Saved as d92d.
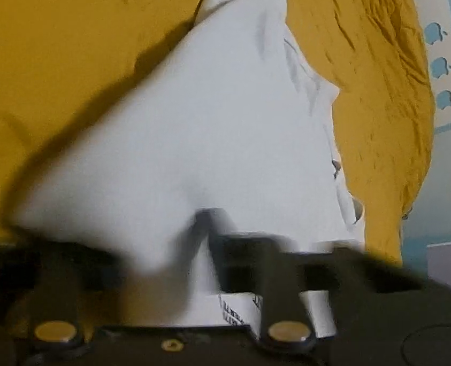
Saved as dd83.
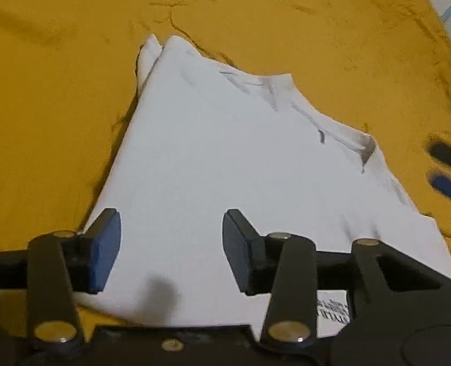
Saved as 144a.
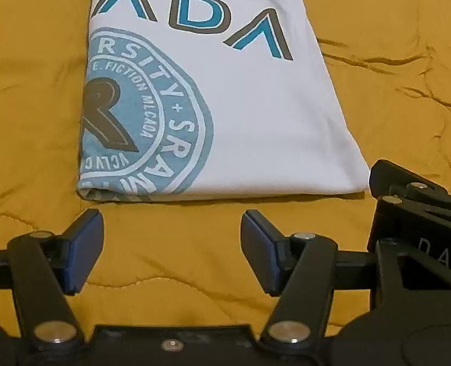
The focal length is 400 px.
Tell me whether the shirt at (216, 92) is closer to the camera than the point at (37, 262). nope
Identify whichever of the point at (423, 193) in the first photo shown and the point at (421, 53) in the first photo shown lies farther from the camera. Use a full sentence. Of the point at (423, 193) in the first photo shown and the point at (421, 53) in the first photo shown, the camera is farther from the point at (423, 193) in the first photo shown.
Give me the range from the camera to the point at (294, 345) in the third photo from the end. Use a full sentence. The photo places the point at (294, 345) in the third photo from the end at a depth of 0.06 meters.
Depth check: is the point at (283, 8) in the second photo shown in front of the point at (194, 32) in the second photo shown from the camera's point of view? nope
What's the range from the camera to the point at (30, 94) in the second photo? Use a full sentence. In camera coordinates, the point at (30, 94) in the second photo has a depth of 0.21 meters.
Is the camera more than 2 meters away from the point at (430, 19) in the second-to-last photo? nope
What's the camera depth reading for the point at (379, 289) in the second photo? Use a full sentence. The point at (379, 289) in the second photo lies at roughly 0.08 meters from the camera.
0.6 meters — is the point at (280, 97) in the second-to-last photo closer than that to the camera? yep
